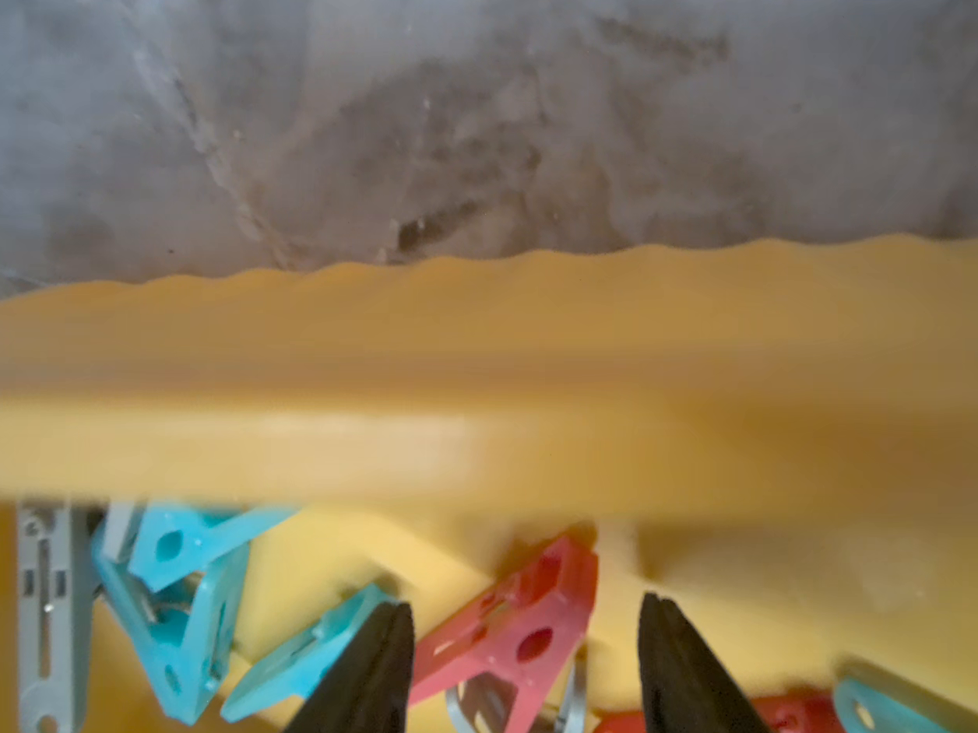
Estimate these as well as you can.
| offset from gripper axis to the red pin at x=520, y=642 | 0.2 cm left, 0.3 cm down |
